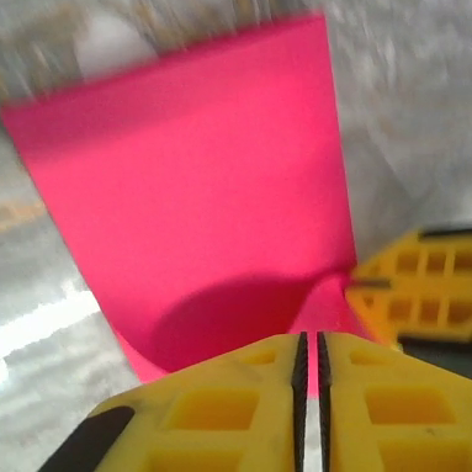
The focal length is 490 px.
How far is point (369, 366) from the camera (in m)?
0.074
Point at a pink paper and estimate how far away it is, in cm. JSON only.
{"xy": [189, 175], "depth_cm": 14.8}
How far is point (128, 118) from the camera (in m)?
0.133
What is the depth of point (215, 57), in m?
0.143
